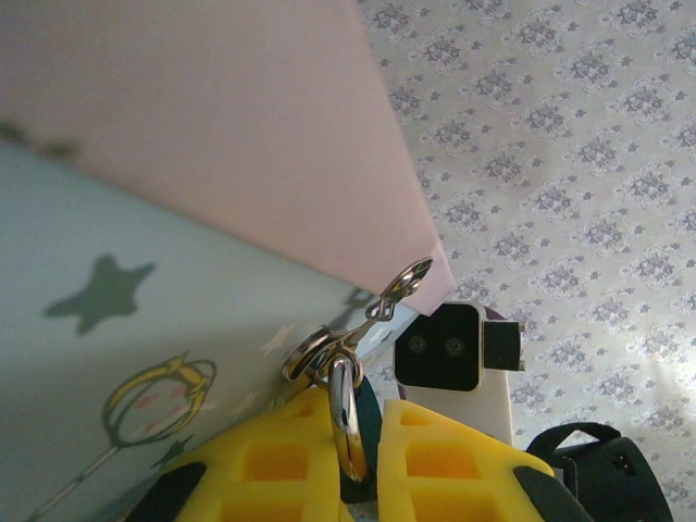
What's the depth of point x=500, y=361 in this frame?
about 20.5 cm
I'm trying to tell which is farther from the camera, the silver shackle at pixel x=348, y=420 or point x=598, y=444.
point x=598, y=444
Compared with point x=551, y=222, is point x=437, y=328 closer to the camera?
yep
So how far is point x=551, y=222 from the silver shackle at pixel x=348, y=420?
about 62.4 cm
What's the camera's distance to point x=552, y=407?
about 65.1 cm
